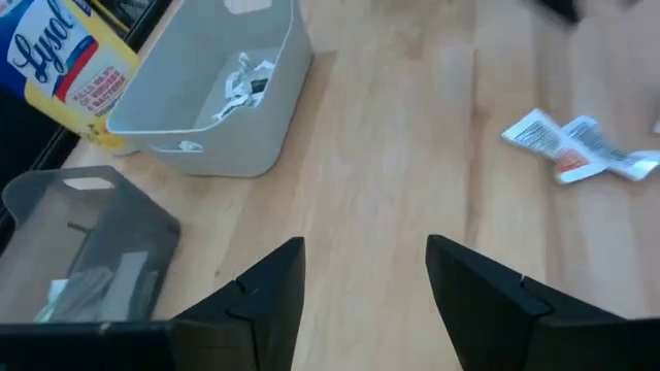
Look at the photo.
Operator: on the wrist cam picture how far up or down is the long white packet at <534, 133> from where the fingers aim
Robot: up: 1.1 cm
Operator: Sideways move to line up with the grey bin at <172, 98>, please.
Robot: left: 18.0 cm
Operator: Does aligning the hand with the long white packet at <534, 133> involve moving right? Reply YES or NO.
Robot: YES
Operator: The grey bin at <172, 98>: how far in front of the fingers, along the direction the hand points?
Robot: roughly 26.5 cm
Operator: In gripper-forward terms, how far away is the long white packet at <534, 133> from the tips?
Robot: roughly 14.4 cm
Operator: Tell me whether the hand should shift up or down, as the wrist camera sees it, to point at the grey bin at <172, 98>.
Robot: up
